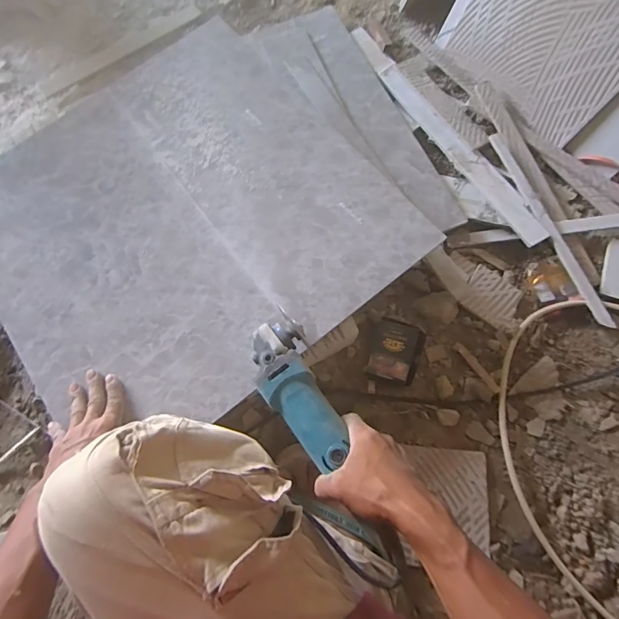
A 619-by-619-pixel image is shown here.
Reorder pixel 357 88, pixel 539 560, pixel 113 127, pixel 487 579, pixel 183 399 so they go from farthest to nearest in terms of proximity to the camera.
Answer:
pixel 357 88 > pixel 113 127 > pixel 539 560 > pixel 183 399 > pixel 487 579

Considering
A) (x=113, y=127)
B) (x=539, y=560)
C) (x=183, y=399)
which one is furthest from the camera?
(x=113, y=127)

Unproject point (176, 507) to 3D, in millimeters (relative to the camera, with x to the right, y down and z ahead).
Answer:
(-106, 155, 313)

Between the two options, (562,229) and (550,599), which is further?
(562,229)

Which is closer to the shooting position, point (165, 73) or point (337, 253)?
point (337, 253)

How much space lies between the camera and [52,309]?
1.903 feet

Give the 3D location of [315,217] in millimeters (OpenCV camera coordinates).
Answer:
(7, -142, 603)

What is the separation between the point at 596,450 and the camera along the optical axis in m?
0.640

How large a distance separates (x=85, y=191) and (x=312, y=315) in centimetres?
43.6

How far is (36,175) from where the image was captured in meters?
0.632

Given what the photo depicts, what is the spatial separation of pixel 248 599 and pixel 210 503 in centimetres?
7.3

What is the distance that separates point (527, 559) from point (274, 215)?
0.610 metres

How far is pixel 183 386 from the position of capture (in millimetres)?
545

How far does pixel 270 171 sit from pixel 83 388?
1.392 feet

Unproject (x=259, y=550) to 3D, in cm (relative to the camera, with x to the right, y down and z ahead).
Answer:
(-4.1, 18.8, 31.9)

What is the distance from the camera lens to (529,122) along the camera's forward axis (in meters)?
0.774

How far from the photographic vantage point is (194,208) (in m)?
0.616

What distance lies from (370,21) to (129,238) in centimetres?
72.6

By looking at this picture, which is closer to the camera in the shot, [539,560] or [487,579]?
[487,579]

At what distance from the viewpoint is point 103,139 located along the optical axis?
66.1 cm

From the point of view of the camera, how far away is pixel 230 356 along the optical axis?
55.2cm

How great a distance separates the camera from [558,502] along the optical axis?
24.44 inches

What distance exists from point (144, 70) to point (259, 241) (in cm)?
40.7
